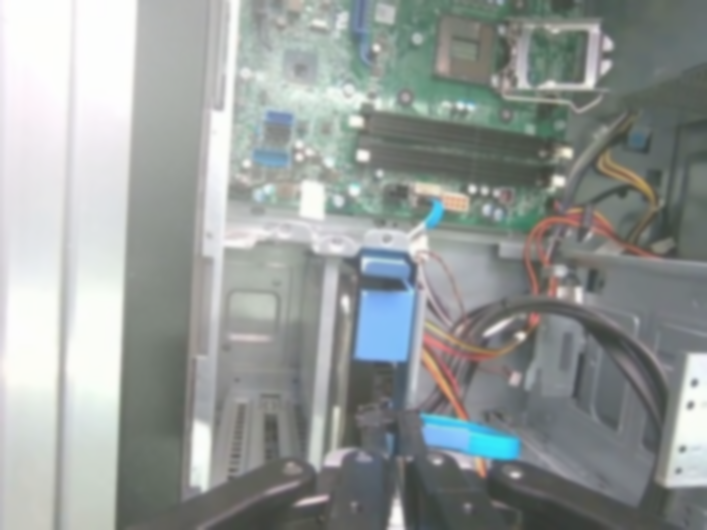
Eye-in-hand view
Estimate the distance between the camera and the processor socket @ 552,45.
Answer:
31.2 cm
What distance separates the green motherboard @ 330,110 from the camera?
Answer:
28.8 cm
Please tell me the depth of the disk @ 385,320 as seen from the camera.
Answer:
16.2 cm
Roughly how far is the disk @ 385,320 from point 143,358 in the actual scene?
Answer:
8.2 cm
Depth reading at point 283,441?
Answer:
24.6 cm
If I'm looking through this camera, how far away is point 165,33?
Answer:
12.2 cm
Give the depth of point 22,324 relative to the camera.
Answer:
28.2 cm
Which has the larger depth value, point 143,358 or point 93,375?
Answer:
Point 93,375
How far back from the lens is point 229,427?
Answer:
25.6 cm
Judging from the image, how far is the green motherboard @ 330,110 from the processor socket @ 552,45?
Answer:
17.0 cm
